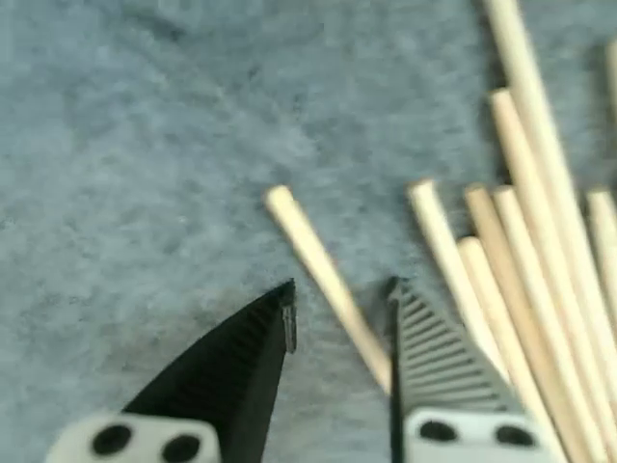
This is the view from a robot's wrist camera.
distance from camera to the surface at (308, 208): 0.10m
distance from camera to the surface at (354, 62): 0.09m
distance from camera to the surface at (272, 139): 0.10m
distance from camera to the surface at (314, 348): 0.12m
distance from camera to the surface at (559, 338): 0.11m
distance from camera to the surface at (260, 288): 0.11m
